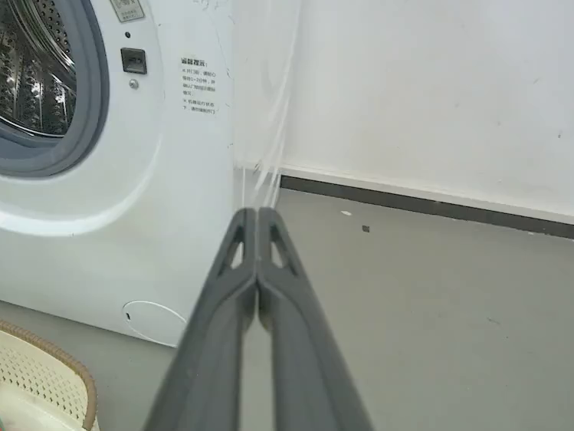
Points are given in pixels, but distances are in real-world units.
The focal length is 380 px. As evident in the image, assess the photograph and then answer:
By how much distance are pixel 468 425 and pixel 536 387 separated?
15.3 centimetres

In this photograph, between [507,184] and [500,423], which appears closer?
[500,423]

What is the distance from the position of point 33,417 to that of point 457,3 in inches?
38.48

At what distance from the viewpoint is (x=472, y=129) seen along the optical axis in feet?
2.757

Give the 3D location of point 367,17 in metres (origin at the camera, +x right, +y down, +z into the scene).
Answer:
(0.155, -0.384, 0.728)

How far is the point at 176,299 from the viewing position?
514 millimetres

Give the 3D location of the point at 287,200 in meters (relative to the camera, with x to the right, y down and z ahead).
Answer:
(0.000, -0.039, 0.978)

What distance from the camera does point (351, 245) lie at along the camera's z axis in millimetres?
877

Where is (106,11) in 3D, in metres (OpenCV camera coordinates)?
(-0.155, -0.176, 0.301)

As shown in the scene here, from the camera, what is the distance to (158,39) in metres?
0.291

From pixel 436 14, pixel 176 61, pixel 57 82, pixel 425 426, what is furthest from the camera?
pixel 436 14

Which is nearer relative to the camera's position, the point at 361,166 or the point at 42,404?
the point at 42,404

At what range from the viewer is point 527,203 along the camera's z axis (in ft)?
3.057

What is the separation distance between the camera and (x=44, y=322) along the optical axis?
0.631 metres

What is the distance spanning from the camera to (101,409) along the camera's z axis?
1.775ft

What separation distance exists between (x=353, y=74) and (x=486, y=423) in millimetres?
664

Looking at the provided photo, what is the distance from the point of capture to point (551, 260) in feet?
2.974

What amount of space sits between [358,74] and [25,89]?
61.7cm

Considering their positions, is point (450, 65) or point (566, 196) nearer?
point (450, 65)

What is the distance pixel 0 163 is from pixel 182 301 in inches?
11.56

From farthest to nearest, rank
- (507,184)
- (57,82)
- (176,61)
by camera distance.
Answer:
(507,184) → (57,82) → (176,61)

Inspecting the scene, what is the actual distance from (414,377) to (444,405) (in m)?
0.056

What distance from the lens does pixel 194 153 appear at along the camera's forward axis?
13.97 inches
